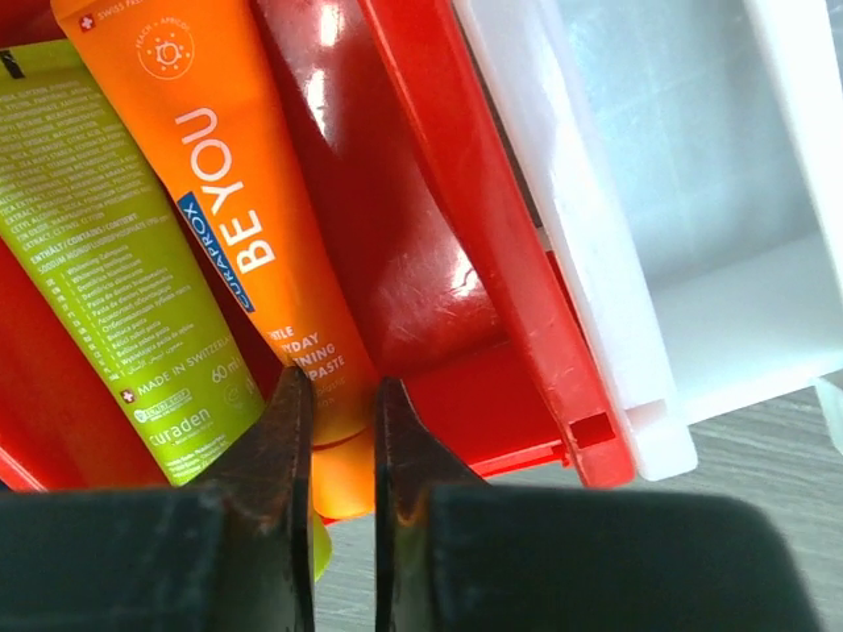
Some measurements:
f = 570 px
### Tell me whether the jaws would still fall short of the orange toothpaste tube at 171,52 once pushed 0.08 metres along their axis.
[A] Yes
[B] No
[B]

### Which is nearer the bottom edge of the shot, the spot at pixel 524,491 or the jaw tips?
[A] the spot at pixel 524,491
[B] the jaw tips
[A]

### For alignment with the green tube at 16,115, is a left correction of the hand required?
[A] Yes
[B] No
[A]

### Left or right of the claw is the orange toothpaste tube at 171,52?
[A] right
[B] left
[B]

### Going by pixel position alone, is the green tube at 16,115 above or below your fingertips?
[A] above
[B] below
[A]

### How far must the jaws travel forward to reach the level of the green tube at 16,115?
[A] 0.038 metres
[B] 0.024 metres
[B]

